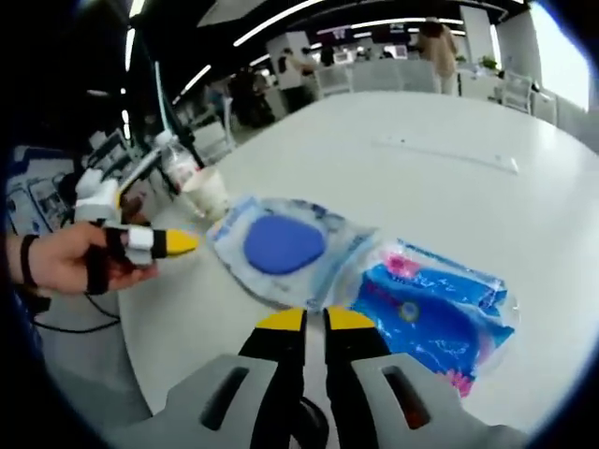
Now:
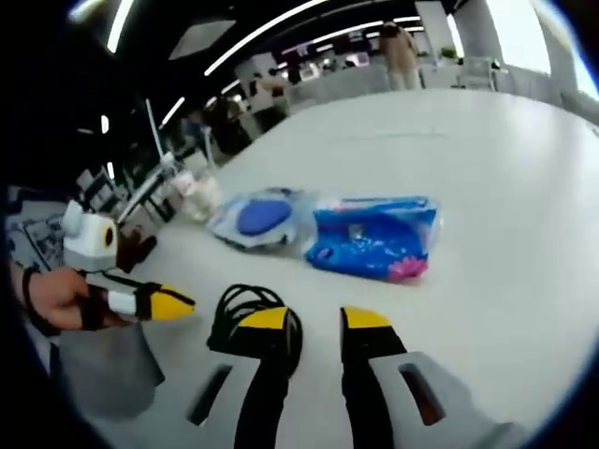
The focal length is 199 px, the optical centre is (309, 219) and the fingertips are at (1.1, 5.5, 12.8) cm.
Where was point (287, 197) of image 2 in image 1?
[320, 222]
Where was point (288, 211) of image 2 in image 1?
[320, 251]
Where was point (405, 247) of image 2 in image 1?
[457, 349]
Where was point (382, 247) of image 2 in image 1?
[431, 338]
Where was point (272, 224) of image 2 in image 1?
[293, 267]
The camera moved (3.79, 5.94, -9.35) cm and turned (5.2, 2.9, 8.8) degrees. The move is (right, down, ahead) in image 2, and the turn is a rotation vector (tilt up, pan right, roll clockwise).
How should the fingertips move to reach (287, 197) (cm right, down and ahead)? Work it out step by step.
Match in image 1: (320, 222)
Lens distortion: small
Without the rotation = (320, 222) rotated by (-5.2, -2.9, -8.8) degrees = (312, 239)
Shift in y = 239 − 197 = 42 px
Pixels from centre = 239 − 219 = 20 px
Depth = (focal length × move down − pixels from centre × move ahead) ÷ shift = (199 × 5.94 − 20 × (-9.35)) ÷ 42 = (1182.06 − (-187)) ÷ 42 = 1369.06 ÷ 42 = 32.6 cm
Right of the camera = (x − centre x) × depth ÷ focal length = (287 − 309) × 32.6 ÷ 199 = -3.6 cm
Down from the camera = (y − centre y) × depth ÷ focal length = (197 − 219) × 32.6 ÷ 199 = -3.6 cm
Offset = (right, down, depth) − fingertips = (-3.6, -3.6, 32.6) − (1.1, 5.5, 12.8) = (-4.7, -9.1, 19.8) cm
Between the fingers? no
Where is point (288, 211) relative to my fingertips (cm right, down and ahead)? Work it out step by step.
Match in image 1: (320, 251)
Lens distortion: small
Without the rotation = (320, 251) rotated by (-5.2, -2.9, -8.8) degrees = (316, 268)
Shift in y = 268 − 211 = 57 px
Pixels from centre = 268 − 219 = 49 px
Depth = (focal length × move down − pixels from centre × move ahead) ÷ shift = (199 × 5.94 − 49 × (-9.35)) ÷ 57 = (1182.06 − (-458.15)) ÷ 57 = 1640.21 ÷ 57 = 28.8 cm
Right of the camera = (x − centre x) × depth ÷ focal length = (288 − 309) × 28.8 ÷ 199 = -3.0 cm
Down from the camera = (y − centre y) × depth ÷ focal length = (211 − 219) × 28.8 ÷ 199 = -1.2 cm
Offset = (right, down, depth) − fingertips = (-3.0, -1.2, 28.8) − (1.1, 5.5, 12.8) = (-4.1, -6.7, 16.0) cm
Between the fingers? no
